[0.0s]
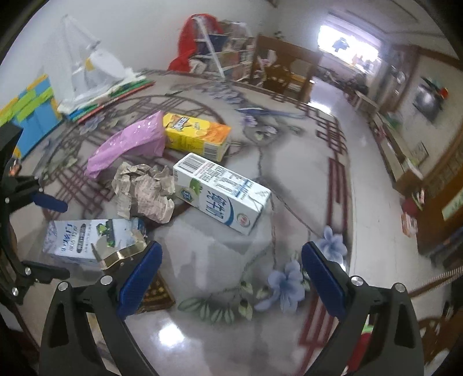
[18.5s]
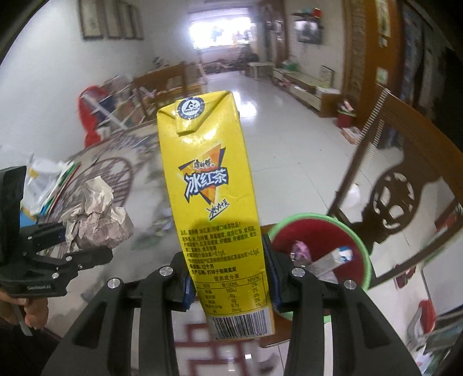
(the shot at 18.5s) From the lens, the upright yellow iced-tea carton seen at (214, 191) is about 7.1 centimetres away.
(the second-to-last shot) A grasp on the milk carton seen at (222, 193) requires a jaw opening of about 6.3 centimetres.
